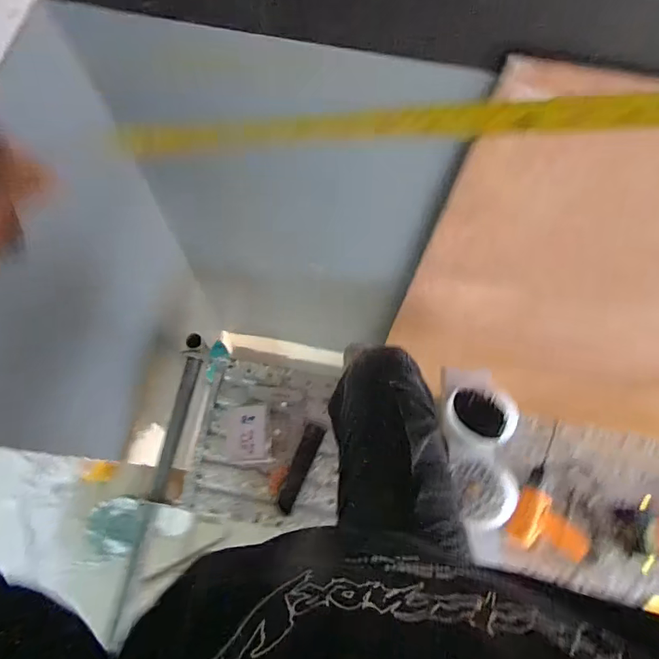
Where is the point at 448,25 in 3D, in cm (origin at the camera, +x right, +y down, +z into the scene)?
(16.7, -42.5, 63.8)

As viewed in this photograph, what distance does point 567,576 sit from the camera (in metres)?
1.039

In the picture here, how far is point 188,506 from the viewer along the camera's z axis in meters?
1.127

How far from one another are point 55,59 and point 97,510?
2.480m

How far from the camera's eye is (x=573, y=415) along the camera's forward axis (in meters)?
1.350

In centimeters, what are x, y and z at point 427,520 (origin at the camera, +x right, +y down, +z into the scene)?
(12.3, 23.9, 57.3)

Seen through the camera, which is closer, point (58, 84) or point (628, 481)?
point (58, 84)

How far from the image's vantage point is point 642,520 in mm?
1077

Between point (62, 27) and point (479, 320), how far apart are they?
1.027m

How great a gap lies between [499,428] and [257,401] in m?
0.612

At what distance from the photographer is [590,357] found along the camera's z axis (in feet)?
4.114

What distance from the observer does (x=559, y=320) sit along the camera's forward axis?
1130 millimetres

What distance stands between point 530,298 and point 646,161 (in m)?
0.430

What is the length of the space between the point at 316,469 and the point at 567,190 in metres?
0.787

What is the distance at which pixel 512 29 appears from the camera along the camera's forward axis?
627mm

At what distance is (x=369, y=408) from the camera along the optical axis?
0.660 meters

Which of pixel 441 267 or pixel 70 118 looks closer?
pixel 70 118

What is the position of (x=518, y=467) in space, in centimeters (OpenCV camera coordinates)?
(44.8, 32.8, 108.3)

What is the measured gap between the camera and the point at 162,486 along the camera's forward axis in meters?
1.145

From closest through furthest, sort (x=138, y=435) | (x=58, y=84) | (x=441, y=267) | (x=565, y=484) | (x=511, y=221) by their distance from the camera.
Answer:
(x=58, y=84) → (x=511, y=221) → (x=441, y=267) → (x=565, y=484) → (x=138, y=435)

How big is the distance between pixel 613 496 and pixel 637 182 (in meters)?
0.792

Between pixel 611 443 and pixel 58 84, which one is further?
pixel 611 443

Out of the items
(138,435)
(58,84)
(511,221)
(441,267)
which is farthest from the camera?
(138,435)
